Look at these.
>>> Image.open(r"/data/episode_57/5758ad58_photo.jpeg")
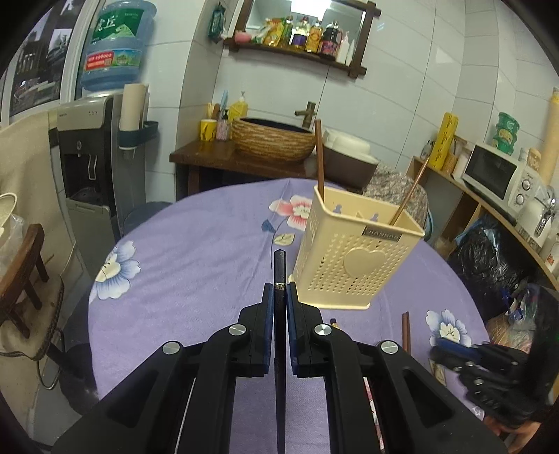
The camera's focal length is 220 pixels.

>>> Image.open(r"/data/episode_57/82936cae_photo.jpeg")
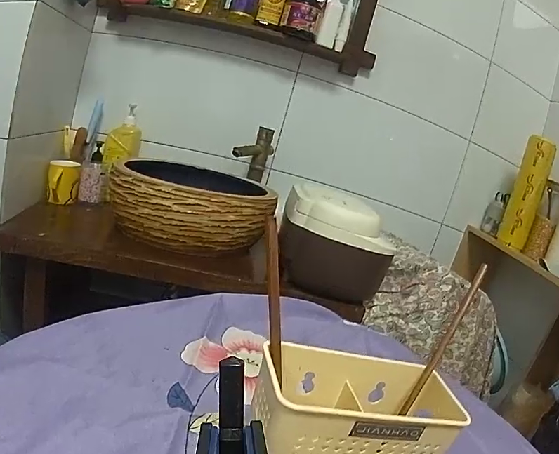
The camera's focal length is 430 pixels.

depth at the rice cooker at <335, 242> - 79.8 centimeters
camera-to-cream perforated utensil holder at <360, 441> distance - 23.3 centimeters
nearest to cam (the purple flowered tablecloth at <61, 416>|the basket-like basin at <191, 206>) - the purple flowered tablecloth
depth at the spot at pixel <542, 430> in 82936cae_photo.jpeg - 77.7 centimeters
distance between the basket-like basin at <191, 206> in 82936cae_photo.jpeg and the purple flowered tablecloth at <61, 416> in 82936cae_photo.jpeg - 52.1 centimeters
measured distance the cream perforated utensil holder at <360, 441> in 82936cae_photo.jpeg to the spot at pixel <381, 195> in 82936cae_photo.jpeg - 114.1 centimeters
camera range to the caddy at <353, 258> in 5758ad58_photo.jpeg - 23.9 centimeters
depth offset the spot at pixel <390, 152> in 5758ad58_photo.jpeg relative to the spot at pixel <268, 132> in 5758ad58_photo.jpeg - 42.5 centimeters
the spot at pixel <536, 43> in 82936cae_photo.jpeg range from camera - 124.8 centimeters
